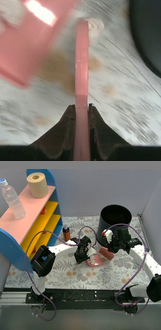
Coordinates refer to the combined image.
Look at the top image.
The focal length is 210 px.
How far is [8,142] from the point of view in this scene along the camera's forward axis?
28.5cm

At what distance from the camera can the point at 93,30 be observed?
0.883ft

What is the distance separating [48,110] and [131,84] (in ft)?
0.396

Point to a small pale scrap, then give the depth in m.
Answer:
[96,24], 0.268 m

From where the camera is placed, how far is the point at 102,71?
281 mm

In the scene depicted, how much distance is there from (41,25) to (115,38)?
9.8cm

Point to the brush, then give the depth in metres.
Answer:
(82, 66), 0.148 metres

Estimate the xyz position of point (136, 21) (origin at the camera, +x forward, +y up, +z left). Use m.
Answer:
(0.263, 0.076, -0.072)

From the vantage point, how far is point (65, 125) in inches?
4.02

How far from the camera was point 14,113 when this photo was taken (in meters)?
0.278

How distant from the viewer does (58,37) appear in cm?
26.6

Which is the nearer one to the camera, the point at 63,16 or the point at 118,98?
the point at 63,16

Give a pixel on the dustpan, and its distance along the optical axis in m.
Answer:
[17, 45], 0.261 m

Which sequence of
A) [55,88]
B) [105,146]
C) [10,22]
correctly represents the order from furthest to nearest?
[55,88] → [10,22] → [105,146]

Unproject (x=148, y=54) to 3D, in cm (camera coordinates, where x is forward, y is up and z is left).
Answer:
(26.9, 3.5, -8.9)

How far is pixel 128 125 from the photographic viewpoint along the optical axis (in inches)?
11.84

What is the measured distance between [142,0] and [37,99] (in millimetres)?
182

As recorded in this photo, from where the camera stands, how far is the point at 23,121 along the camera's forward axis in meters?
0.282

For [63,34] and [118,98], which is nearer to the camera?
[63,34]

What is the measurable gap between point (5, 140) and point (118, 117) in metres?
0.162
